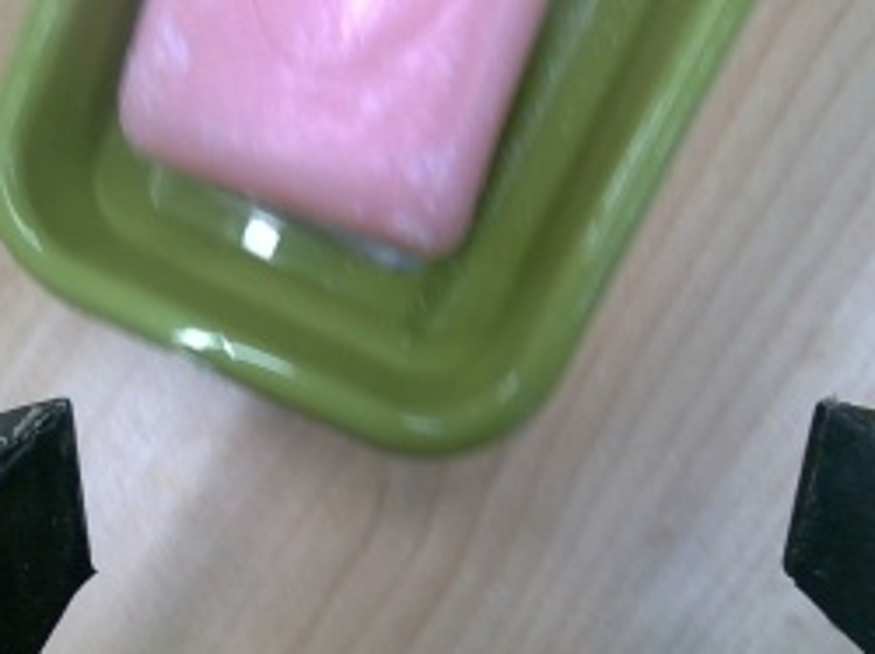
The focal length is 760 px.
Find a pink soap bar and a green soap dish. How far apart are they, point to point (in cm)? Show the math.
Pink soap bar: at (327, 103), depth ≈ 10.1 cm
Green soap dish: at (414, 351), depth ≈ 12.8 cm
Offset across the image ≈ 3.4 cm
Depth offset = 12.8 - 10.1 = 2.7 cm
Distance = sqrt(offset across the image^2 + depth offset^2) = sqrt(3.4^2 + 2.7^2) = 4.3 cm
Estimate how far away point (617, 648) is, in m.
0.154
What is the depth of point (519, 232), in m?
0.127
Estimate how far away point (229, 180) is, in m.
0.108
